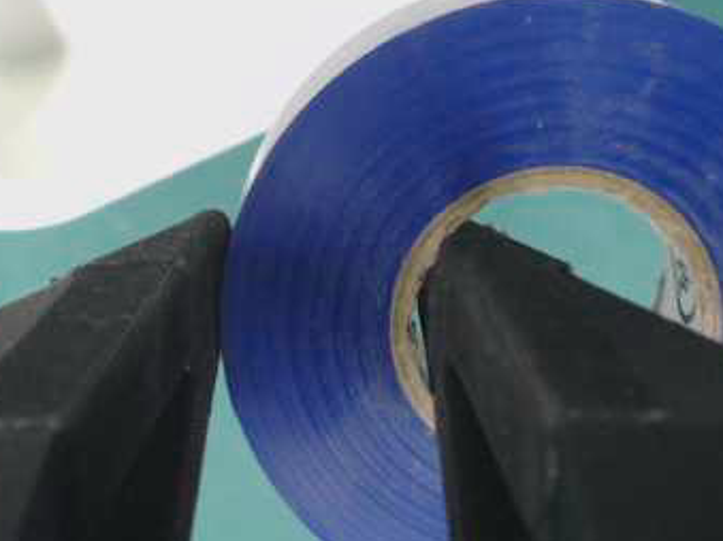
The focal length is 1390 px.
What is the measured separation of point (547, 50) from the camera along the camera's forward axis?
0.143m

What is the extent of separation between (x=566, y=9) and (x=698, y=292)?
34mm

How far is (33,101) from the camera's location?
11.43 inches

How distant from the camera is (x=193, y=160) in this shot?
0.275m

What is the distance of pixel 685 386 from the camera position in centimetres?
9.5

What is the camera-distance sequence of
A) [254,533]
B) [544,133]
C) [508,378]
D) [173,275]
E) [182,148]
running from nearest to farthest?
[508,378] < [173,275] < [544,133] < [182,148] < [254,533]

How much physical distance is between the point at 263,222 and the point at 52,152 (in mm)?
145

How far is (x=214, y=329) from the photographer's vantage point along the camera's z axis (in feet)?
0.477

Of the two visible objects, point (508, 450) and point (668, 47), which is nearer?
point (508, 450)

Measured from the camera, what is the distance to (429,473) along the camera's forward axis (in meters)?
0.151

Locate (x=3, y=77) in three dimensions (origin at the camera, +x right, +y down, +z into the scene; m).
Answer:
(-0.076, -0.041, 0.290)

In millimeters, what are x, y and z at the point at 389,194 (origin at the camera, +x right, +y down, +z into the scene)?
(3, -8, 143)

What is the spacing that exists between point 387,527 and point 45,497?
0.071 meters

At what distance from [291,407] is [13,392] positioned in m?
0.055

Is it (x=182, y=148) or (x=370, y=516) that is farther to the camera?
(x=182, y=148)

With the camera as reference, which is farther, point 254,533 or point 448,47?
point 254,533

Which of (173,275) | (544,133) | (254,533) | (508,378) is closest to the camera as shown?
(508,378)

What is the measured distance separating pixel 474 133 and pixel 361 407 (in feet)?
0.103

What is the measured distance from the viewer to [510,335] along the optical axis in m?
0.107

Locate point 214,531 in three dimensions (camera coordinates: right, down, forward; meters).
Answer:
(-0.036, 0.065, 0.346)

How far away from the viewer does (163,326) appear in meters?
0.122

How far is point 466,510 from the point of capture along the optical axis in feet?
0.415

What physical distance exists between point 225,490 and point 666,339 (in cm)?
24.9
